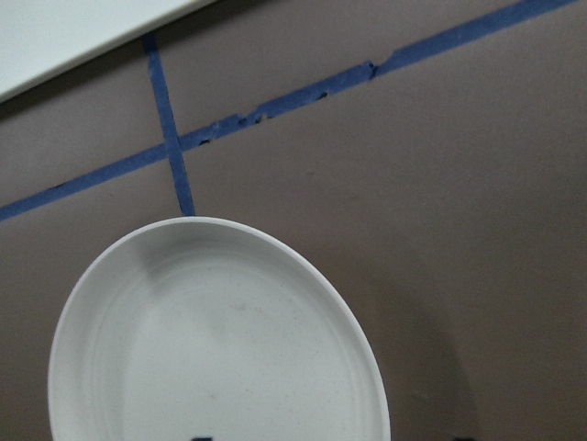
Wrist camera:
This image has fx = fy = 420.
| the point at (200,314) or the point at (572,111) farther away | point at (200,314) |
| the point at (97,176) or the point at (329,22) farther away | point at (97,176) |
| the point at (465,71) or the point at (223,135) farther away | point at (223,135) |
